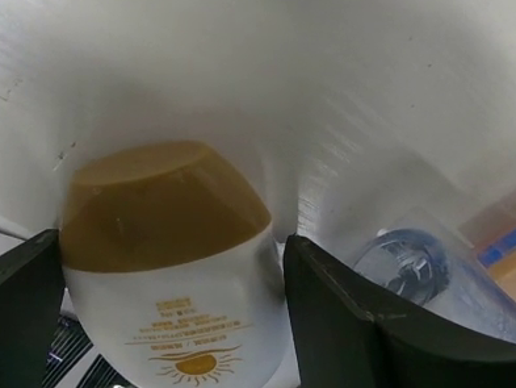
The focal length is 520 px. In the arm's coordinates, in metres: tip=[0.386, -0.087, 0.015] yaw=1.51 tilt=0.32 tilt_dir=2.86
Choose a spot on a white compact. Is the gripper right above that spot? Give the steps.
White compact: pixel (164, 305)
Going straight down, the gripper lands at: (171, 242)
Error right in the picture ≈ -0.003 m
Error up in the picture ≈ -0.002 m
Picture right, in the arm's axes = (cos(yaw), sin(yaw)) = (cos(1.51), sin(1.51)) = (0.061, 0.998)
Picture up, in the arm's axes = (-sin(yaw), cos(yaw)) = (-0.998, 0.061)
Move = error right · picture right + error up · picture up = -0.003 · (0.061, 0.998) + (-0.002) · (-0.998, 0.061) = (0.002, -0.003) m
Goal = tip + move = (0.386, -0.087) + (0.002, -0.003) = (0.388, -0.090) m
Distance to move = √(0.002² + (-0.003)²) = 0.004 m
Lined up (within 0.02 m)? 0.004 < 0.02, so yes
